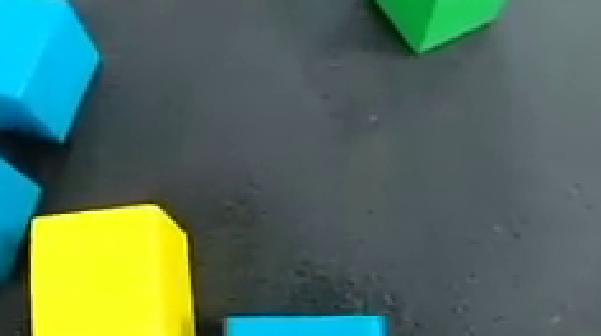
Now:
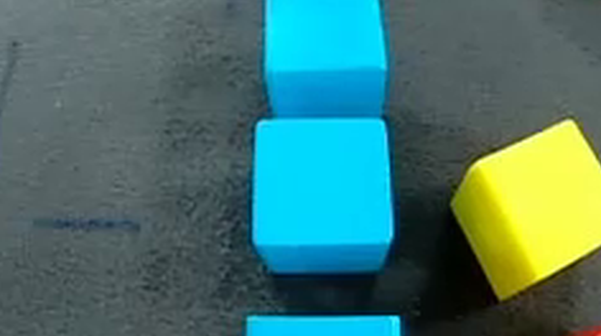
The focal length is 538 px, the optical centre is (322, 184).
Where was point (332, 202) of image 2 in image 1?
out of view
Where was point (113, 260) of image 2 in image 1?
out of view
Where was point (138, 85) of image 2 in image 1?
out of view
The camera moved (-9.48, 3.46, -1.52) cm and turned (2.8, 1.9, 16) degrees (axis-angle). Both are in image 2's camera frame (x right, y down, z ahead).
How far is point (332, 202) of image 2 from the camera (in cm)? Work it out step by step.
Match in image 1: out of view, so can't triangulate
Estimated depth ≈ 11.6 cm
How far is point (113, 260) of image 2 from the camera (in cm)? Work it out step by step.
Match in image 1: out of view, so can't triangulate
Estimated depth ≈ 14.3 cm
